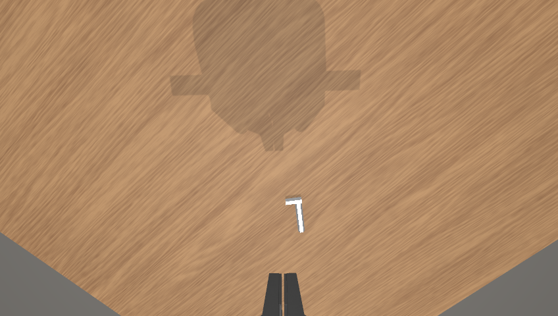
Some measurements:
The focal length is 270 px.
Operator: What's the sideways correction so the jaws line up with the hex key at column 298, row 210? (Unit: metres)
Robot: Right: 0.014 metres.
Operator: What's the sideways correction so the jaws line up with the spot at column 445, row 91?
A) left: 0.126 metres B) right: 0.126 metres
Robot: B)
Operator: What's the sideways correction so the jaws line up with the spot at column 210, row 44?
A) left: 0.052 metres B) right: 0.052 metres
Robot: A)
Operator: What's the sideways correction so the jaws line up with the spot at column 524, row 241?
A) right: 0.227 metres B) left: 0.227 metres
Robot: A)
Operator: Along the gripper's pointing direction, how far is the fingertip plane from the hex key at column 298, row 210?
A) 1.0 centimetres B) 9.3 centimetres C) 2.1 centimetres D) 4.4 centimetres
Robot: B)
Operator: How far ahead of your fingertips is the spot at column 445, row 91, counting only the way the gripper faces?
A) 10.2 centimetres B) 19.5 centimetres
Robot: A)
